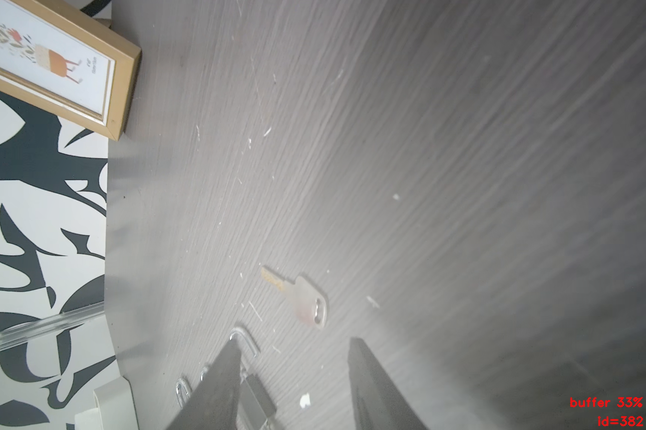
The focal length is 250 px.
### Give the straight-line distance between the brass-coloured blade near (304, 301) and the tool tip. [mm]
roughly 41 millimetres

